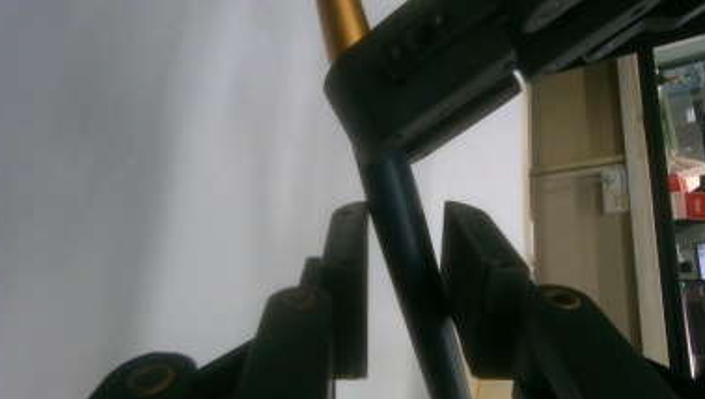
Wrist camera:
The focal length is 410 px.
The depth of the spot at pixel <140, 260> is 143 millimetres.
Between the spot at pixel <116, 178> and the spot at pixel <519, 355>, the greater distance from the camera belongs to the spot at pixel <116, 178>.
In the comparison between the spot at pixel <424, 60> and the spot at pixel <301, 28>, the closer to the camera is the spot at pixel <424, 60>.
